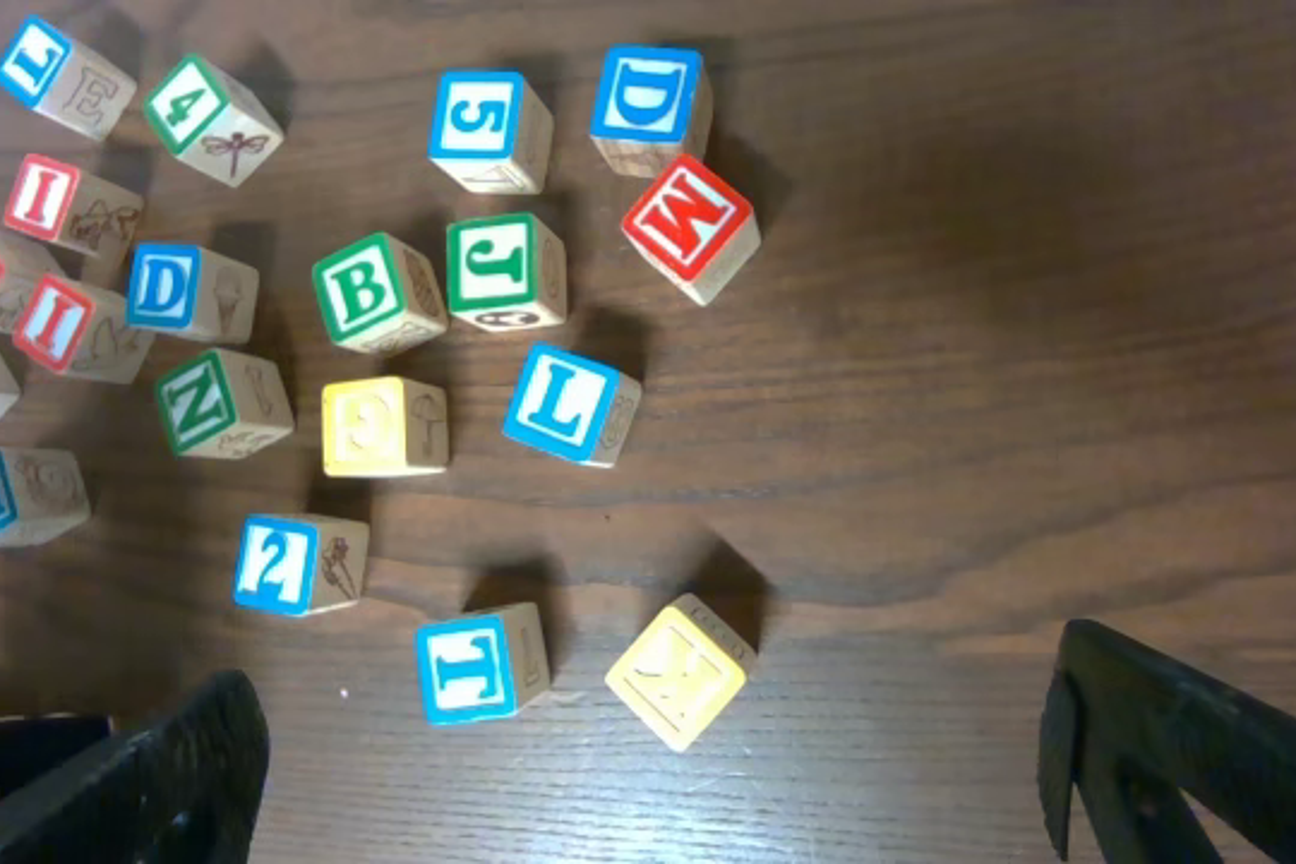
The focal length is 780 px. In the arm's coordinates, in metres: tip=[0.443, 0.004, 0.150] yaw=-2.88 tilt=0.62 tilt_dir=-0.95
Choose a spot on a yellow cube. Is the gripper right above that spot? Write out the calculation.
Yellow cube: at (678, 675)
Going straight down, the gripper lands at: (750, 609)
Offset right in the image ~ -0.018 m
Offset up in the image ~ -0.017 m
Image right, in the arm's axes = (cos(yaw), sin(yaw)) = (cos(-2.88), sin(-2.88)) = (-0.966, -0.259)
Image up, in the arm's axes = (-sin(yaw), cos(yaw)) = (0.259, -0.966)
Move = offset right * image right + offset up * image up = -0.018 * (-0.966, -0.259) + (-0.017) * (0.259, -0.966) = (0.013, 0.021) m
Goal = tip + move = (0.443, 0.004) + (0.013, 0.021) = (0.456, 0.025) m
Length of the move = sqrt(0.013**2 + 0.021**2) = 0.025 m
Lined up (within 0.02 m)? 0.025 >= 0.02, so no
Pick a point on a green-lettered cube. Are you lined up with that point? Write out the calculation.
Green-lettered cube: at (507, 291)
Going straight down, the gripper lands at: (750, 609)
Offset right in the image ~ -0.071 m
Offset up in the image ~ 0.097 m
Image right, in the arm's axes = (cos(yaw), sin(yaw)) = (cos(-2.88), sin(-2.88)) = (-0.966, -0.259)
Image up, in the arm's axes = (-sin(yaw), cos(yaw)) = (0.259, -0.966)
Move = offset right * image right + offset up * image up = -0.071 * (-0.966, -0.259) + 0.097 * (0.259, -0.966) = (0.094, -0.075) m
Goal = tip + move = (0.443, 0.004) + (0.094, -0.075) = (0.537, -0.071) m
Length of the move = sqrt(0.094**2 + (-0.075)**2) = 0.120 m
Lined up (within 0.02 m)? 0.120 >= 0.02, so no
